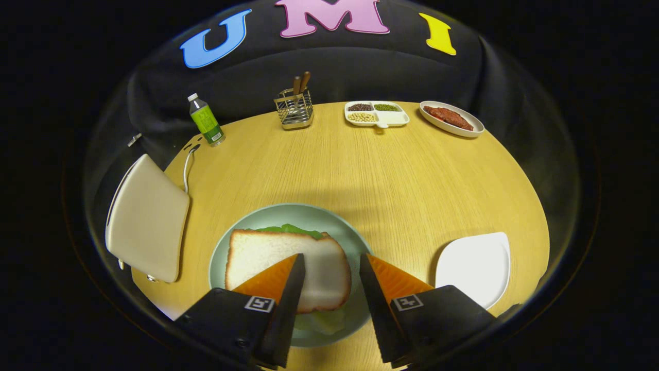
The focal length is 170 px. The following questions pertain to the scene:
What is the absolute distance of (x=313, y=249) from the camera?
0.530 feet

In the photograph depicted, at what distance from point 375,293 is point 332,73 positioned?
1.996ft

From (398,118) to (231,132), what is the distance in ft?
1.64

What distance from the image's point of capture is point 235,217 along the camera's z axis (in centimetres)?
23.8

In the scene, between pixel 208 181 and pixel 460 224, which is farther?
pixel 208 181

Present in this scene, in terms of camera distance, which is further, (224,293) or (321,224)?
(321,224)

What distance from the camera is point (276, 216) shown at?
20.3 centimetres

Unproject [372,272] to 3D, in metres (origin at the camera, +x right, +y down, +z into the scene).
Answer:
(0.029, 0.071, 0.114)

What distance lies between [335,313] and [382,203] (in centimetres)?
16.9

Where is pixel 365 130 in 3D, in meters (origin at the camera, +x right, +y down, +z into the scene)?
(0.068, -0.154, 0.342)

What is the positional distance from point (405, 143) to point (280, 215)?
27.4 cm

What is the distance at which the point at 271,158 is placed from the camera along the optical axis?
12.64 inches

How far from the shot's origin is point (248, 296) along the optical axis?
0.220 ft

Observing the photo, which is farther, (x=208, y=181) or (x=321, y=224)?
(x=208, y=181)

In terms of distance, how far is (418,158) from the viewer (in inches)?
10.77

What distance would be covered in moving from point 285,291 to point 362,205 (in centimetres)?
16.6

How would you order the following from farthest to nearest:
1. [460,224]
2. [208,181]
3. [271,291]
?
[208,181] > [460,224] > [271,291]

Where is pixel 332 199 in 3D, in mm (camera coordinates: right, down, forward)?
(-3, 12, 240)

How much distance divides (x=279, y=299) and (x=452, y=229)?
0.22m

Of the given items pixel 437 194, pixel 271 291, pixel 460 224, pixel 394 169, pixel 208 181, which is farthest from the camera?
pixel 208 181

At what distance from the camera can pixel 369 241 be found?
194 mm

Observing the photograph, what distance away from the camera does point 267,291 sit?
0.08 meters

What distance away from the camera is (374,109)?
0.37 meters
